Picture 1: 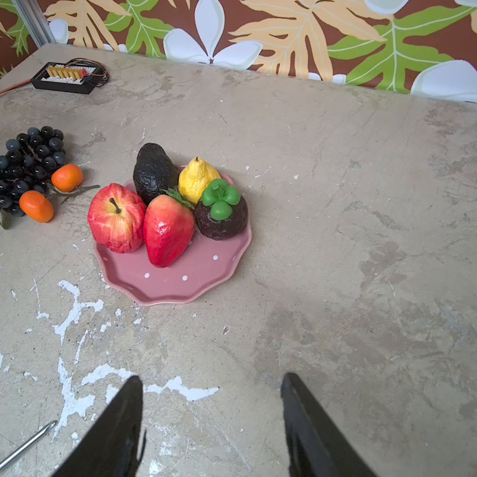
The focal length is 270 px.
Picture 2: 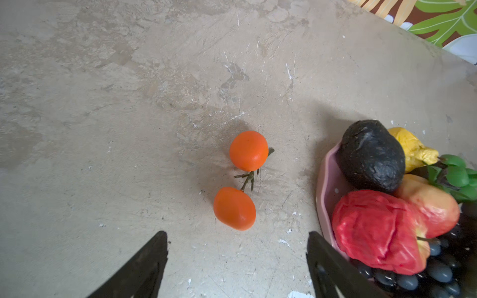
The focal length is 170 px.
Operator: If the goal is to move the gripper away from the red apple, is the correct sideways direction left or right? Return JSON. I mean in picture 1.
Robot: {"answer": "right"}
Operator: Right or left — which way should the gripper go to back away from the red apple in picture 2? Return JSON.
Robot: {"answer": "left"}
